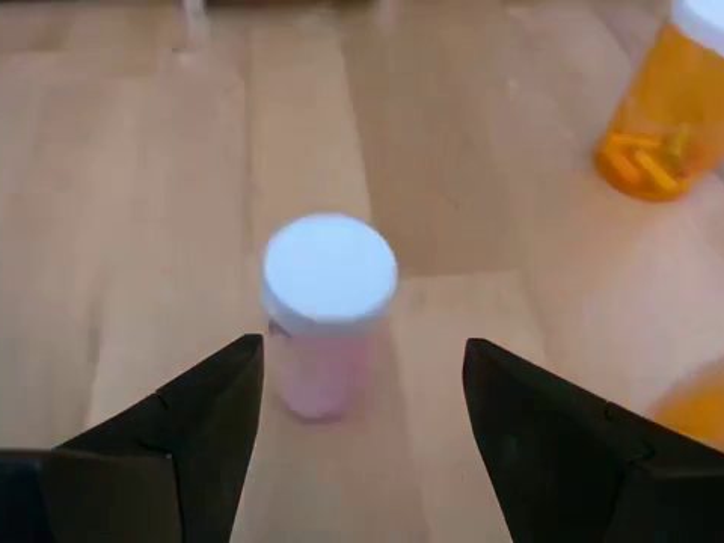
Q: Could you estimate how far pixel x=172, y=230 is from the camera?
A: around 17.8 cm
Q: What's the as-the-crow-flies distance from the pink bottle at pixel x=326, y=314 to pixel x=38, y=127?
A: around 18.9 cm
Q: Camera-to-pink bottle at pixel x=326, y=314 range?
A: around 9.7 cm
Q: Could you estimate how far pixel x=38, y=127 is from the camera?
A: around 20.5 cm
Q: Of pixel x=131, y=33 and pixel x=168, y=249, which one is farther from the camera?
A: pixel x=131, y=33
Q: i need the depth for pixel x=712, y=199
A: around 20.2 cm
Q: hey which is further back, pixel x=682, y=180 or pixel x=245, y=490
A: pixel x=682, y=180
